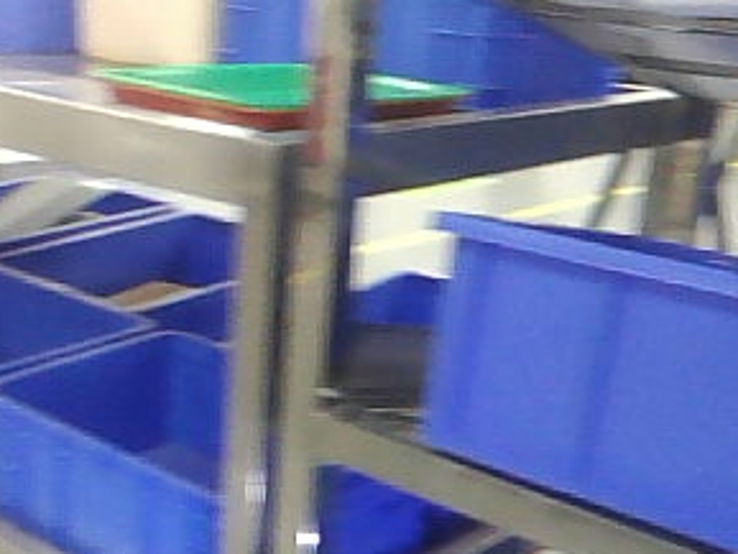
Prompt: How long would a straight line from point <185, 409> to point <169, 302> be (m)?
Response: 0.181 m.

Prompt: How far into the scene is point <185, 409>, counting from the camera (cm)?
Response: 156.7 cm.

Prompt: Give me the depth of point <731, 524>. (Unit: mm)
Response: 814 mm.

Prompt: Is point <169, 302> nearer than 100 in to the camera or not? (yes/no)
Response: Yes.

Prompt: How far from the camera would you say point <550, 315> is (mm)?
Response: 868 mm.

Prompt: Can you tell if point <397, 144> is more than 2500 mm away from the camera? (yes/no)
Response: No.

